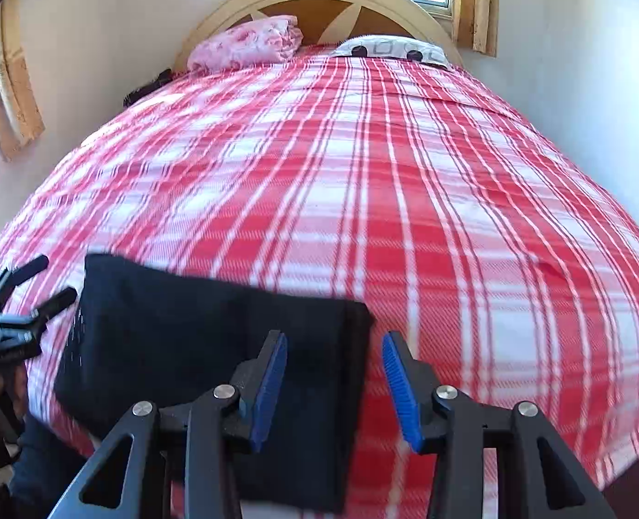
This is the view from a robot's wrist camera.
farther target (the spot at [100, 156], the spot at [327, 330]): the spot at [100, 156]
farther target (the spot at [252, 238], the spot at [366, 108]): the spot at [366, 108]
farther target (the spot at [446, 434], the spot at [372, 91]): the spot at [372, 91]
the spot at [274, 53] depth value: 40.3 inches
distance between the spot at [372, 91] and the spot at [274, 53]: 26.8 inches
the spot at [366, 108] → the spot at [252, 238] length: 19.0 inches
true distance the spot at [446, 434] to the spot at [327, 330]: 4.1 inches
